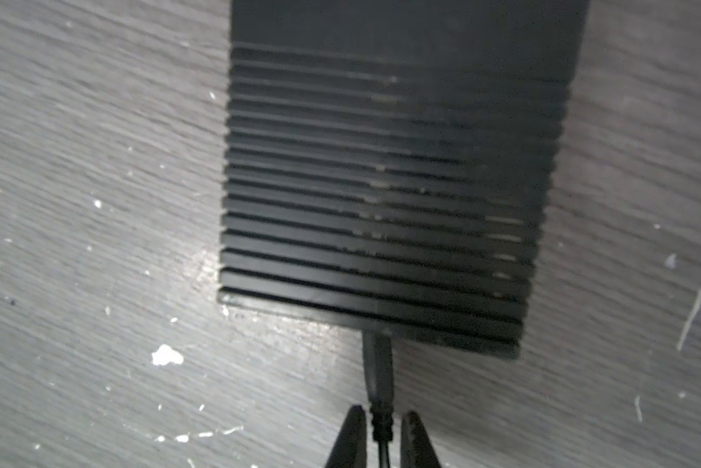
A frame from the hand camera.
The plug at x=379, y=365: how do the jaws need to move on all three axes to get there?
Left: 1mm, up: 12mm and forward: 9mm
The switch at x=394, y=129: how do the jaws need to move on all three axes to get there?
Right: 3mm, up: 73mm and forward: 7mm
